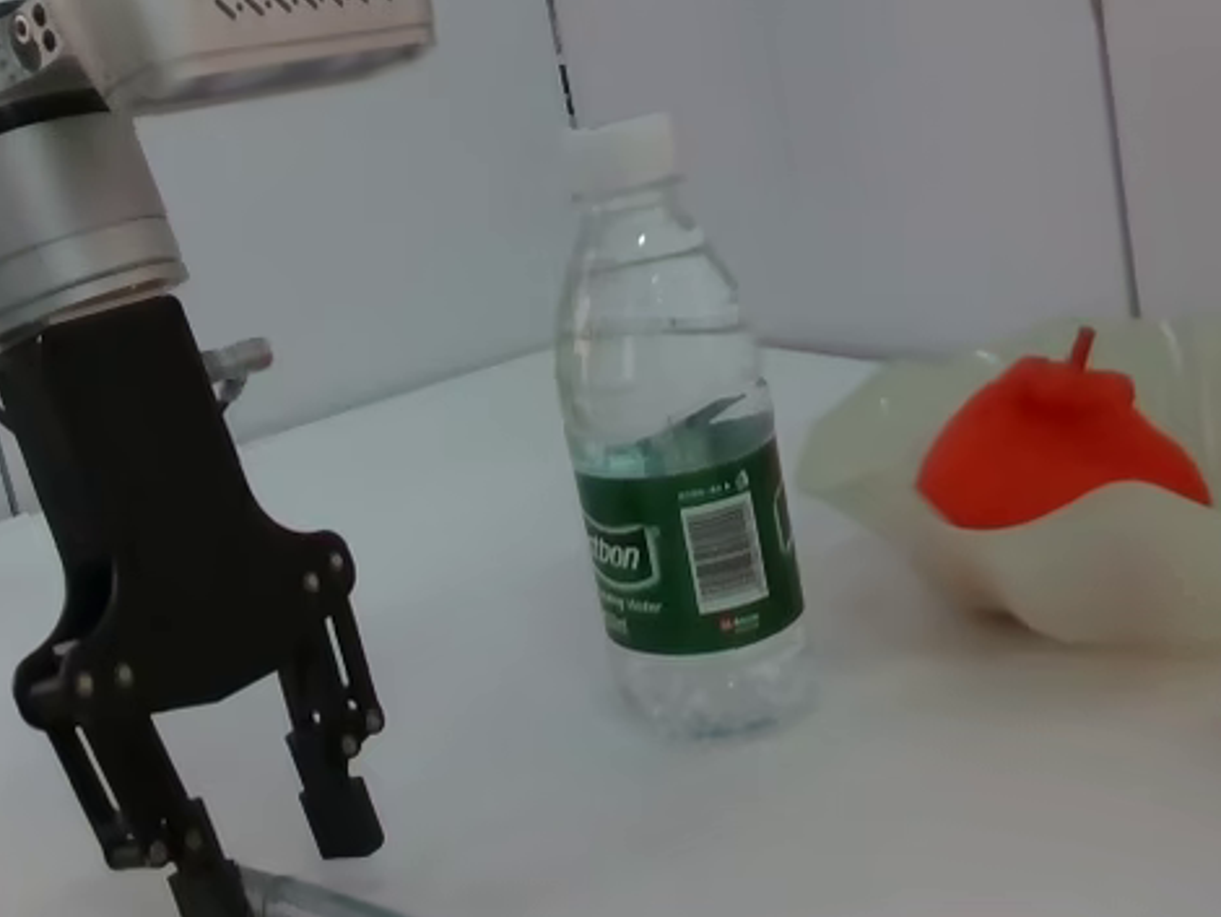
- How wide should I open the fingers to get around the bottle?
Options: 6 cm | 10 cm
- 6 cm
